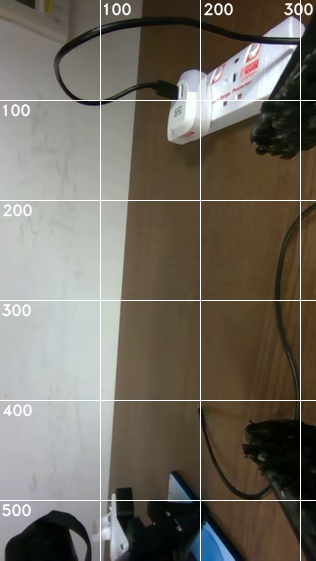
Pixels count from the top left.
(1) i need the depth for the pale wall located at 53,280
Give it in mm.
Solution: Approx. 567 millimetres.
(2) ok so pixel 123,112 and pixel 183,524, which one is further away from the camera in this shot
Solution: Pixel 123,112.
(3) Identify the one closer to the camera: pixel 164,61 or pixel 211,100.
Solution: Pixel 211,100.
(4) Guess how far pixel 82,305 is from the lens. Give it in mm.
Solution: Approx. 603 millimetres.
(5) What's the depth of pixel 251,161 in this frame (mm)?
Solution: Approx. 316 millimetres.
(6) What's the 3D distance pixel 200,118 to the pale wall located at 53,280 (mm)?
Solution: Approx. 396 millimetres.
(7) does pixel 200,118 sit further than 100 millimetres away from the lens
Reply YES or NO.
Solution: YES.
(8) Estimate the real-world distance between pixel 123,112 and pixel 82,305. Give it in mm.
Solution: Approx. 409 millimetres.
